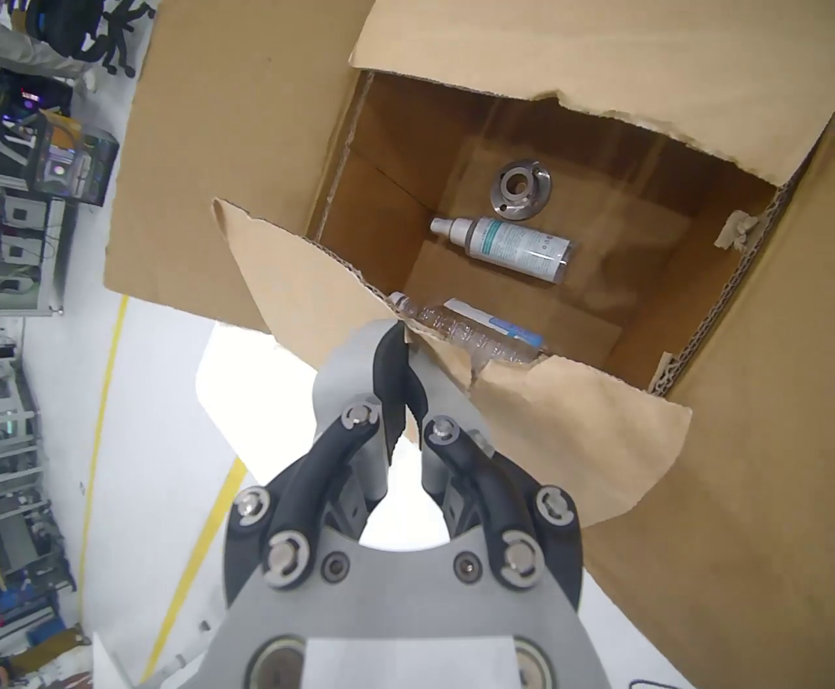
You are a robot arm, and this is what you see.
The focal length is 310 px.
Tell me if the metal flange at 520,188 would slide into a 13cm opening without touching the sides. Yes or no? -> yes
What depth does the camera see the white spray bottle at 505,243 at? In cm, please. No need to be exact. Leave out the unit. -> 28
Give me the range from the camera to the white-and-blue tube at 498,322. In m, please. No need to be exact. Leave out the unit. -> 0.28
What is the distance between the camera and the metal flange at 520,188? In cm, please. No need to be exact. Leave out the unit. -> 29
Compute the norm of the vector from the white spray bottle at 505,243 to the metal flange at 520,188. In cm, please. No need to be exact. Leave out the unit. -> 6
